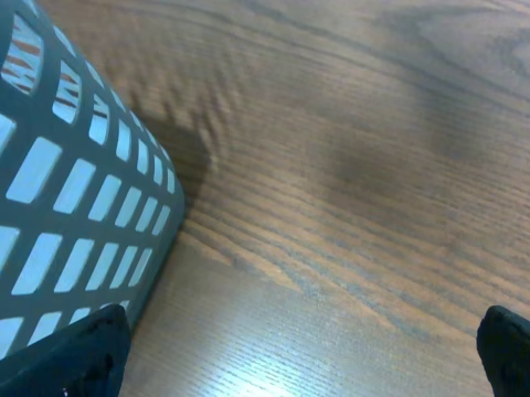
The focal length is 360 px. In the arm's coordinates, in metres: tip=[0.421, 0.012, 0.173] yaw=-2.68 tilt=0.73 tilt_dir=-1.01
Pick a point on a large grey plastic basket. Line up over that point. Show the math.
Large grey plastic basket: at (65, 191)
Spot straight below the gripper: (321, 308)
Offset right in the picture ≈ -0.103 m
Offset up in the picture ≈ 0.050 m
Picture right, in the arm's axes = (cos(yaw), sin(yaw)) = (cos(-2.68), sin(-2.68)) = (-0.895, -0.445)
Picture up, in the arm's axes = (-sin(yaw), cos(yaw)) = (0.445, -0.895)
Move = offset right × picture right + offset up × picture up = -0.103 × (-0.895, -0.445) + 0.050 × (0.445, -0.895) = (0.114, 0.001) m
New position = tip + move = (0.421, 0.012) + (0.114, 0.001) = (0.535, 0.013) m
Length of the move = √(0.114² + 0.001²) = 0.114 m
Lined up already (within 0.02 m)? 0.114 ≥ 0.02, so no
